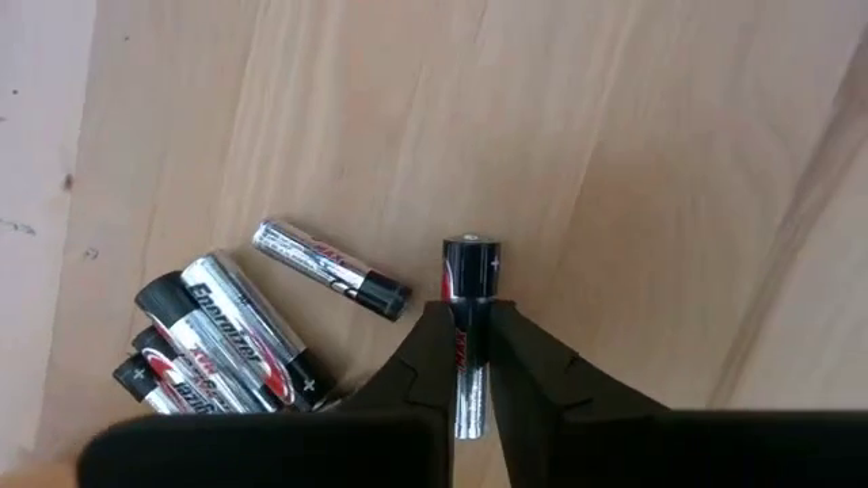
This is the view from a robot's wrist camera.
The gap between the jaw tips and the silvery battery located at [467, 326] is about 14 mm.
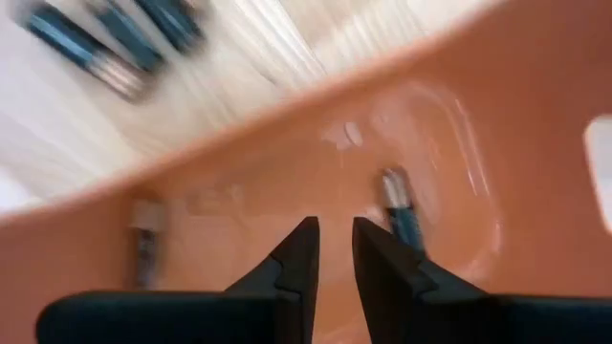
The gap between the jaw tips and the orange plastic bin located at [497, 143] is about 92 mm.
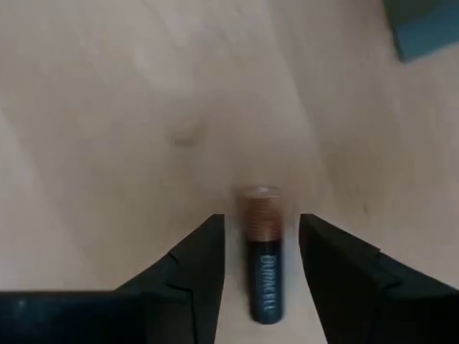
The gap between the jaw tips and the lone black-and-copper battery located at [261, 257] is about 11 mm.
